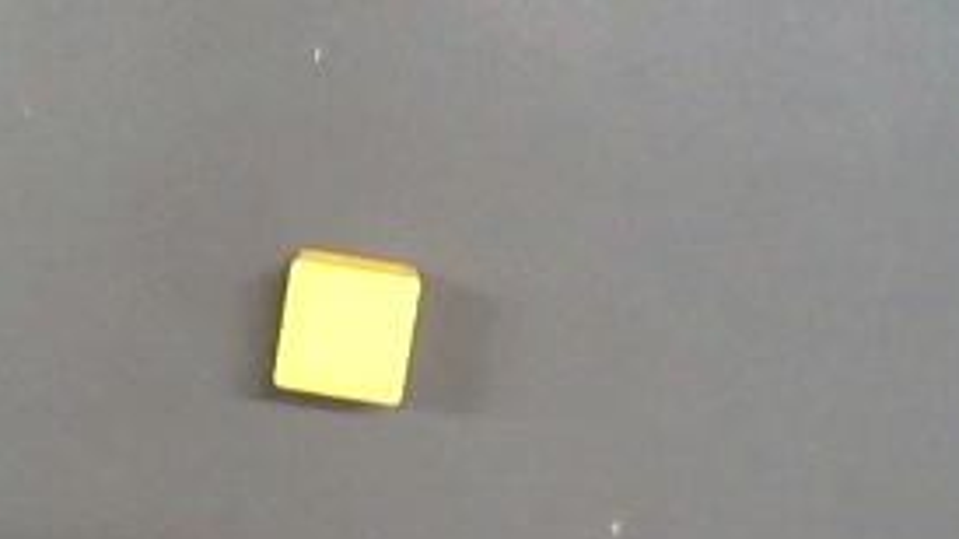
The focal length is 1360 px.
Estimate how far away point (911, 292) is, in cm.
56.2
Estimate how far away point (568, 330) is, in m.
0.569
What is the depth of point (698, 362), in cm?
57.0
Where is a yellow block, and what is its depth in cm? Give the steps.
Position in the image: (351, 309)
Endpoints: (336, 395), (359, 257)
Apparent span = √((359 - 336)² + (395 - 257)²) = 140 px
Actual span ≈ 5.4 cm
Distance = focal length × actual span / apparent span = 1360 × 5.4 / 140 = 52.5 cm
